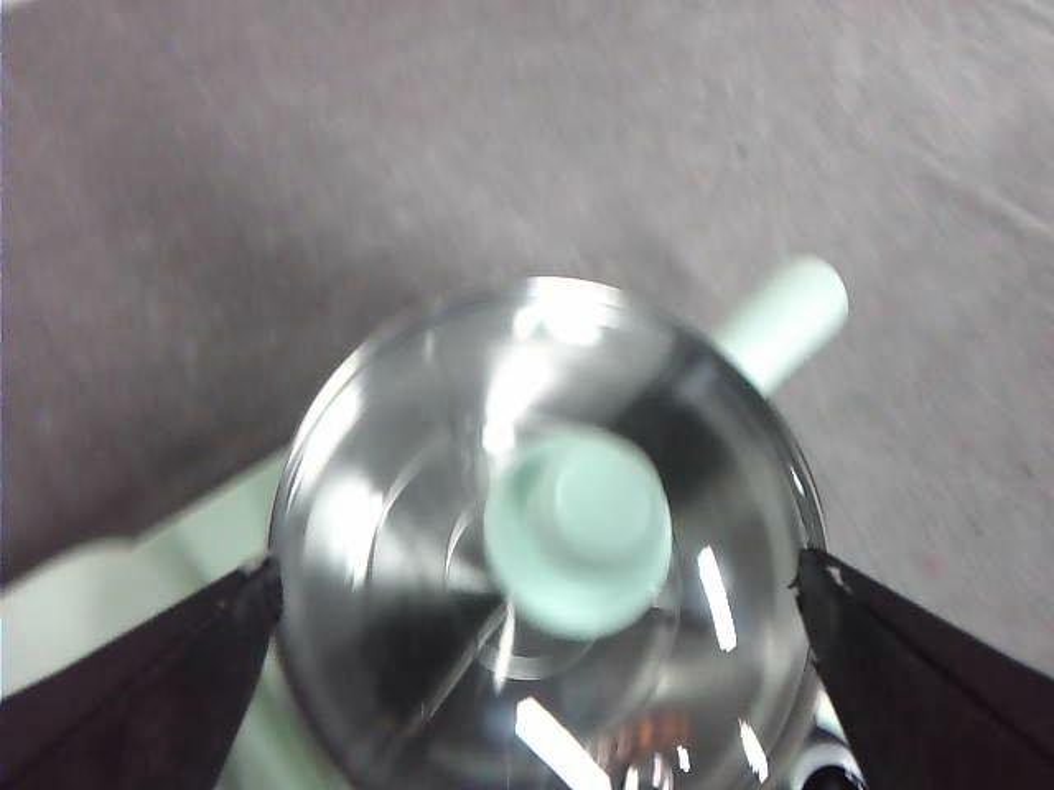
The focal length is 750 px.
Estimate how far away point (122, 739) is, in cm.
8.4
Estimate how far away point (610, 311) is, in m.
0.23
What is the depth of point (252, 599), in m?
0.11
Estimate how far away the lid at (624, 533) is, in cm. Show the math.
Physical size: about 15.4 cm
Endpoints: (272, 535), (820, 532)
Apparent size = sqrt((820 - 272)^2 + (535 - 532)^2) = 548 px
Depth = focal length * physical size / apparent size = 750 * 15.4 / 548 = 21.1 cm
